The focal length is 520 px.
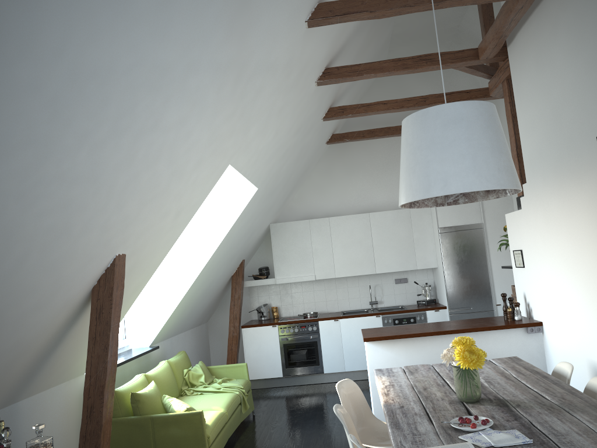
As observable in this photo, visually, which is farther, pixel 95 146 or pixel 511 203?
pixel 511 203

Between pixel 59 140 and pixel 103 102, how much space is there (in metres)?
0.26

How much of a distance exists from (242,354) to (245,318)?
57 centimetres

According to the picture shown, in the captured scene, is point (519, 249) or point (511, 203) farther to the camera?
point (511, 203)

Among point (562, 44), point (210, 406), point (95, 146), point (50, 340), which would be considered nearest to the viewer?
point (95, 146)

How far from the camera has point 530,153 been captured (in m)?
4.68

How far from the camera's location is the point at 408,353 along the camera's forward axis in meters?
4.99

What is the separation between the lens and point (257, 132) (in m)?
4.53

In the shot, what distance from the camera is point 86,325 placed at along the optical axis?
147 inches

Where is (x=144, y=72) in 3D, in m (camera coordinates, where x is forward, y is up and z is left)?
(2.44, 0.72, 0.73)

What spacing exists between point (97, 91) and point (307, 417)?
4539 mm

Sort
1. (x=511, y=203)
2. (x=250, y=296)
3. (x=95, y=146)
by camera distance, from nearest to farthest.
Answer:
(x=95, y=146)
(x=511, y=203)
(x=250, y=296)

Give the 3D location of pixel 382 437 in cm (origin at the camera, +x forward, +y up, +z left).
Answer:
(365, -151, -59)

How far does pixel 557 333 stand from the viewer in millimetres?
4521

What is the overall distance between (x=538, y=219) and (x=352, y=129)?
13.5 ft

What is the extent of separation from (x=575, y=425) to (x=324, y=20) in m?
3.11

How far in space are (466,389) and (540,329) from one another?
2.33 meters

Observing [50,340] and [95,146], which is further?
[50,340]

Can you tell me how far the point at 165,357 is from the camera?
627 centimetres

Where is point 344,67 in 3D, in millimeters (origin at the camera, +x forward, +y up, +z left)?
(5192, 1572, -465)

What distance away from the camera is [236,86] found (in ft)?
11.5

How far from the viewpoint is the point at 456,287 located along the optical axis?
718 cm

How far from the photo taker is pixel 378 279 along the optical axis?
805cm
